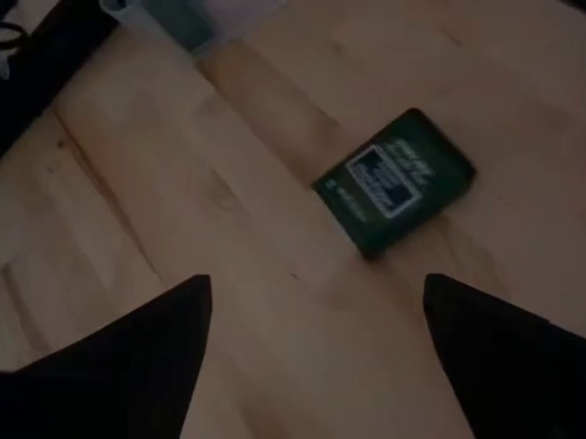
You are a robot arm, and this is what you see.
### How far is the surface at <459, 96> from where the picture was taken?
0.259 m

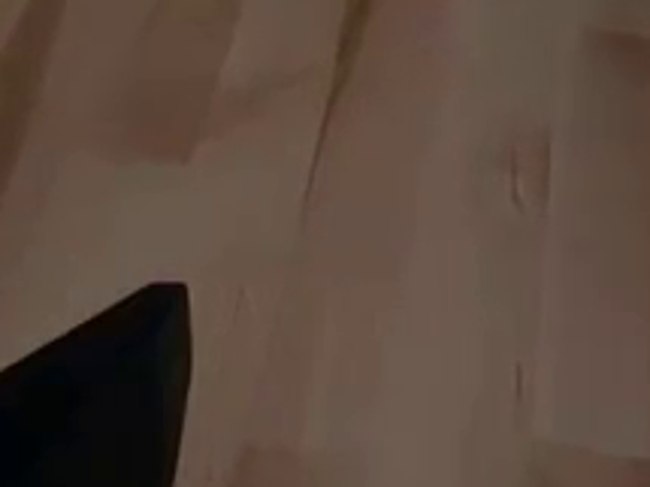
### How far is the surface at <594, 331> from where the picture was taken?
0.351 m

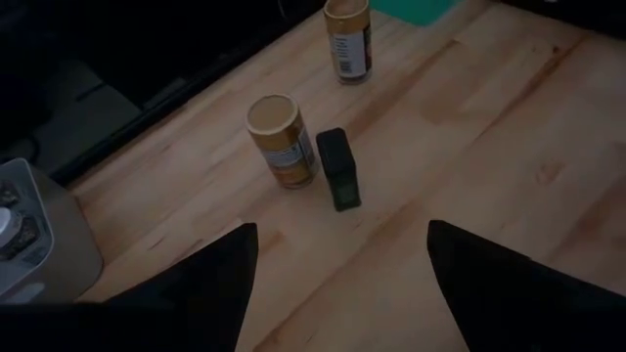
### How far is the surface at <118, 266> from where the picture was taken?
0.400 m

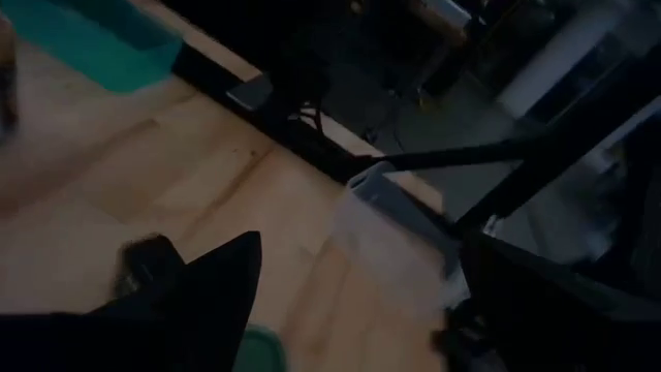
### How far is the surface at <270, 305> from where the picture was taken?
0.339 m

